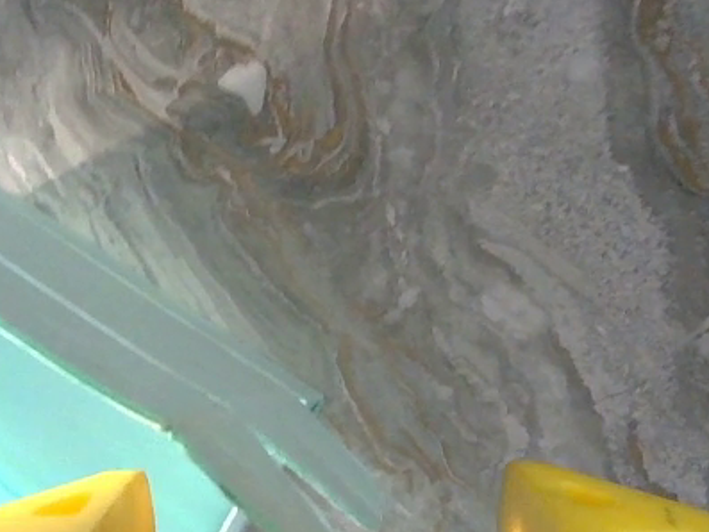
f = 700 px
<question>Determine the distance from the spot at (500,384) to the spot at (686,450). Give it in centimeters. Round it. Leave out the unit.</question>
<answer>6</answer>
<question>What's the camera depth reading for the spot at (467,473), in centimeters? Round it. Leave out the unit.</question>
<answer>25</answer>
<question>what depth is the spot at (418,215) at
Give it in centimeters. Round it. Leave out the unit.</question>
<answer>26</answer>
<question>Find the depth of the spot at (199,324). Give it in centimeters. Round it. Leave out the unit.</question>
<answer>27</answer>
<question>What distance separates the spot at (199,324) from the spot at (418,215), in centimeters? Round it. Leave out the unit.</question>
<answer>9</answer>
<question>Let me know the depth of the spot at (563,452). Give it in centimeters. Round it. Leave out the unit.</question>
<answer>25</answer>
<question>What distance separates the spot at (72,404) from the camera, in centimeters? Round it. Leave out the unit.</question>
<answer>27</answer>
